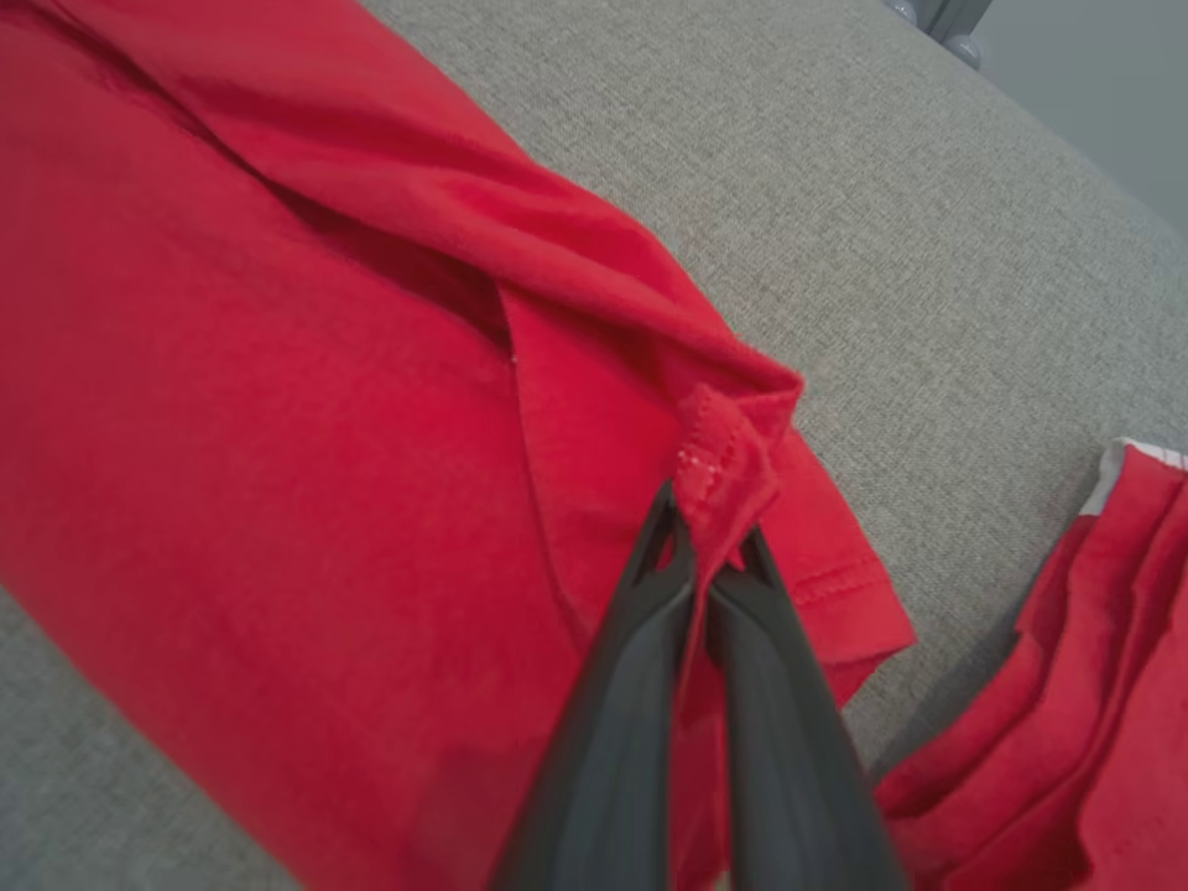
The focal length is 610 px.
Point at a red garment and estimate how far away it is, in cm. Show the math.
Location: (311, 373)
Endpoints: (71, 658), (546, 171)
Span in pixels = √((546 − 71)² + (658 − 171)²) = 680 px
Physical span ≈ 13.2 cm
Depth = focal length × physical span / span in pixels = 610 × 13.2 / 680 = 11.8 cm
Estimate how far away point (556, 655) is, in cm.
11.7
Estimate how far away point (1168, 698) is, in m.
0.106
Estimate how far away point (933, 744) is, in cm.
11.4
